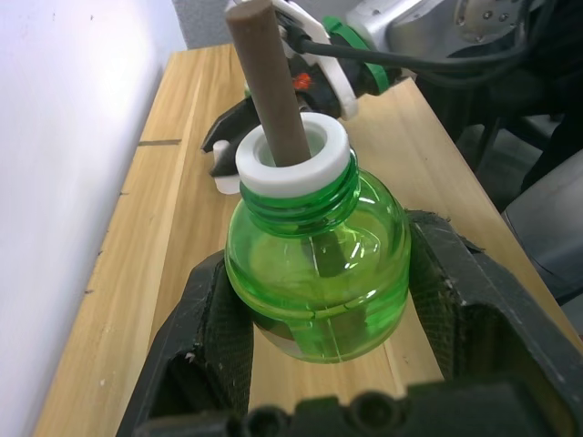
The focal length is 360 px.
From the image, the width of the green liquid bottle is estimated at 4.1 cm.
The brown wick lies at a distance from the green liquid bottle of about 3.8 cm.
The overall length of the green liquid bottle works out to 5.7 cm.
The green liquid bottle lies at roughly 7.3 cm from the camera.
